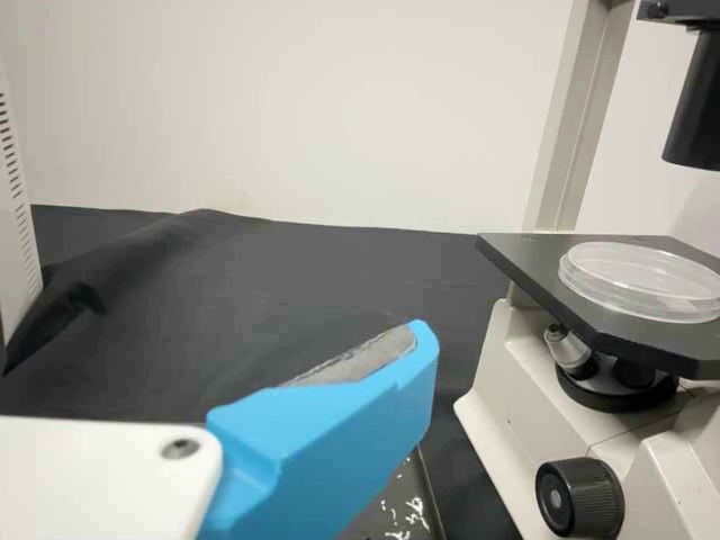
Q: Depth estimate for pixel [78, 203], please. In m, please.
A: I'd say 1.013 metres.
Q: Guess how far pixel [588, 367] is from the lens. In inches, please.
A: Close to 13.0 inches.
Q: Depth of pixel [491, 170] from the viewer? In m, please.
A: About 0.956 metres from the camera.
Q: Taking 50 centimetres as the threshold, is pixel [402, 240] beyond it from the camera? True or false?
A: True
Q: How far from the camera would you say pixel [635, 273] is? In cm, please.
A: It's 29.9 centimetres away.
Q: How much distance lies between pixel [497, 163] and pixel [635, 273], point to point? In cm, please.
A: About 69.2 centimetres.
